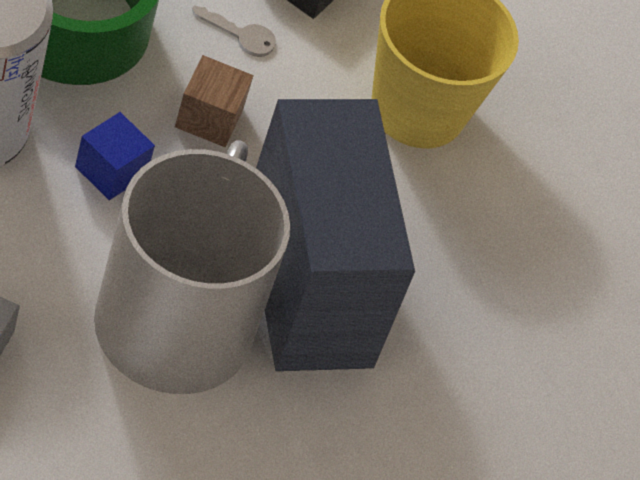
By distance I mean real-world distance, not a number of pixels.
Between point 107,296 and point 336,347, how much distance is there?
0.13 meters

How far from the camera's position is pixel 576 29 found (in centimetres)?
159.6

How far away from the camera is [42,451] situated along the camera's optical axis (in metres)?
1.35

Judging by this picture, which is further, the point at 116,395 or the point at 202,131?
the point at 202,131

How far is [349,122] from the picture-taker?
1.39 meters

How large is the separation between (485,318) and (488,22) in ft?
0.58

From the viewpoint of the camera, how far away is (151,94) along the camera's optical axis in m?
1.50

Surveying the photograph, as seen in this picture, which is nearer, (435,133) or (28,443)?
(28,443)

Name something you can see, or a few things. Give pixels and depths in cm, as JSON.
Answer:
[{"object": "block", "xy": [213, 101], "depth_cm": 146.3}]

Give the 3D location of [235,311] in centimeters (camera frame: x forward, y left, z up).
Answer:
(132.9, 4.3, -3.7)

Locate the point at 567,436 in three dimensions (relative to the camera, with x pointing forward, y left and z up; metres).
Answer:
(1.421, -0.136, -0.108)

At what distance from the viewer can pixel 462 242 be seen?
58.38 inches

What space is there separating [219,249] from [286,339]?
0.07 m

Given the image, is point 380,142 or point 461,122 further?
point 461,122

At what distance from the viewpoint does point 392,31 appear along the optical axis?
1.50 meters

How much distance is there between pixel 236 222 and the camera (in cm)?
138.7

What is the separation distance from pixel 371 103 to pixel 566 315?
0.575 feet

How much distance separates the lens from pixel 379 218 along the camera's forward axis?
1.36 m
